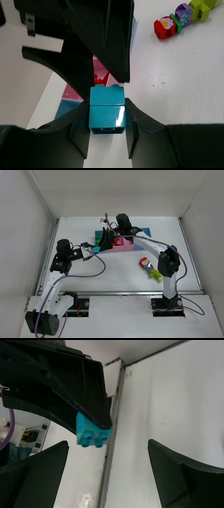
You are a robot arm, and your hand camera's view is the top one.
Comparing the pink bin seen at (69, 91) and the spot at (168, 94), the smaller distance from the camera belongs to the spot at (168, 94).
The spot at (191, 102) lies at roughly 33.7 cm from the camera.
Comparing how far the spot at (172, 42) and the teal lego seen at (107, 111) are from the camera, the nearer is the teal lego seen at (107, 111).
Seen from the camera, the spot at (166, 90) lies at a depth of 37.7 cm.
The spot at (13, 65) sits 50.9 cm from the camera.
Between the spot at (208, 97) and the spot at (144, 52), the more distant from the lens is the spot at (144, 52).
